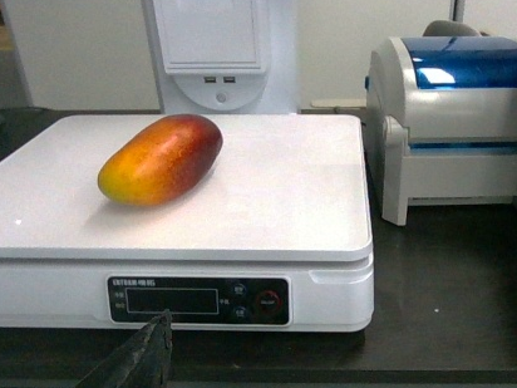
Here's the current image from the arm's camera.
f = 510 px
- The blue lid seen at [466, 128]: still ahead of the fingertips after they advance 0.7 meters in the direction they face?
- no
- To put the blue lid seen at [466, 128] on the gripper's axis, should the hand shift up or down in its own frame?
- It's down in the gripper's frame.
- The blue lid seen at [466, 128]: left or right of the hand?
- Right, that's it.
